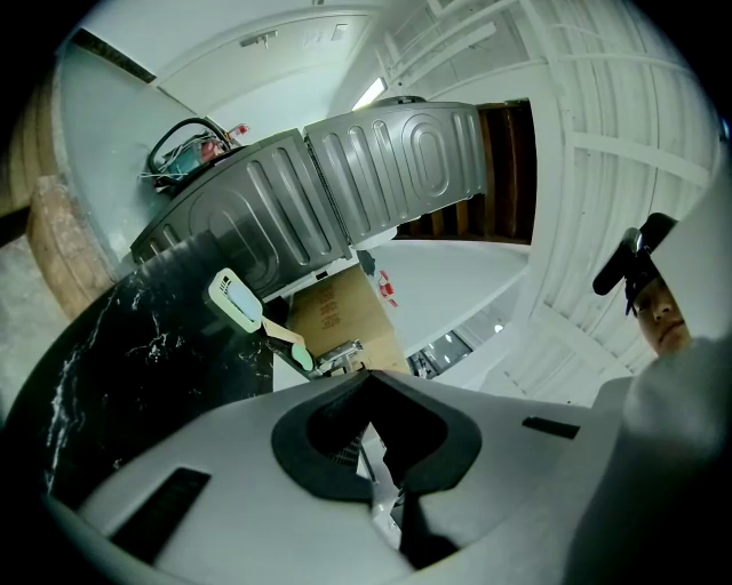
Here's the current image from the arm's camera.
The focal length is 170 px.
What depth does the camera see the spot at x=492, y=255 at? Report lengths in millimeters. approx. 1623 mm
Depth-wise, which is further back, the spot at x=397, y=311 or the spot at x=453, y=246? the spot at x=453, y=246
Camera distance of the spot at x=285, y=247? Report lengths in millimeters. approx. 627 mm
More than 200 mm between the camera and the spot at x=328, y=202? yes
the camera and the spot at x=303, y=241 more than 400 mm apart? yes
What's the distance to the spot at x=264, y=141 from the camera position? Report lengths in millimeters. approx. 422 mm
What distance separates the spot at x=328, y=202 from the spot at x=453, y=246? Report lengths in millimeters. approx. 1815 mm
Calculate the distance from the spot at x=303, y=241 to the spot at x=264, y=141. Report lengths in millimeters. approx. 393 mm
